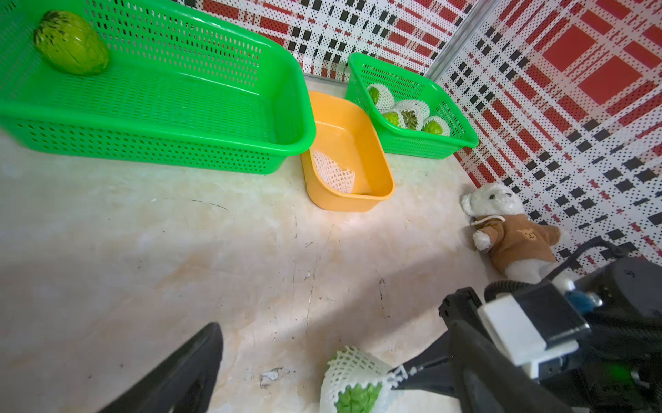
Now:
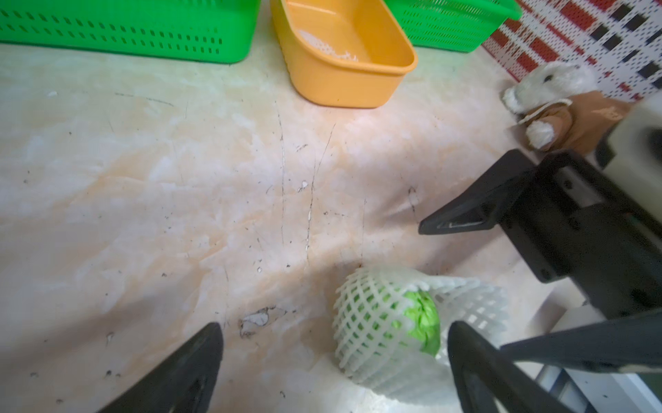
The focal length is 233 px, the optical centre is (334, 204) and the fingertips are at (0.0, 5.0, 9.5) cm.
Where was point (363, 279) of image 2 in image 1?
[344, 364]
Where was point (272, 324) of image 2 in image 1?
[280, 380]
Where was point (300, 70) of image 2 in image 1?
[313, 188]
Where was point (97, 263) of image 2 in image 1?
[179, 329]
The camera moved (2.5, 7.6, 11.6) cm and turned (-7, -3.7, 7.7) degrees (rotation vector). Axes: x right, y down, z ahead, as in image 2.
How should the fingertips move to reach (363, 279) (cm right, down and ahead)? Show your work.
In image 1: (344, 364)
Lens distortion: small, but non-square pixels can throw off triangulation
Depth by eye ≈ 14.7 cm
Right of the camera ≈ 1.8 cm
Down from the camera ≈ 4.5 cm
Offset = (right, down, depth) - fingertips = (1.8, 4.5, 14.7) - (0.0, 5.0, 9.5) = (1.8, -0.5, 5.2) cm
Would closing now pinch that exact spot? no
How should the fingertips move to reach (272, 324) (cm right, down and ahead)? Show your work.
In image 1: (280, 380)
Lens distortion: small
Without the rotation = (280, 380) rotated by (7, 3.7, -7.7) degrees = (319, 342)
Disparity in x = 319 - 272 = 47 px
Pixels from centre = 319 - 334 = -15 px
Depth = (focal length × move right - pixels from centre × move ahead) / disparity = (233 × 2.5 - (-15) × 11.6) / 47 = (582.5 - (-174)) / 47 = 756.5 / 47 = 16.1 cm
Right of the camera ≈ -4.3 cm
Down from the camera ≈ 7.8 cm
Offset = (right, down, depth) - fingertips = (-4.3, 7.8, 16.1) - (0.0, 5.0, 9.5) = (-4.3, 2.8, 6.6) cm
Would closing now pinch that exact spot? no
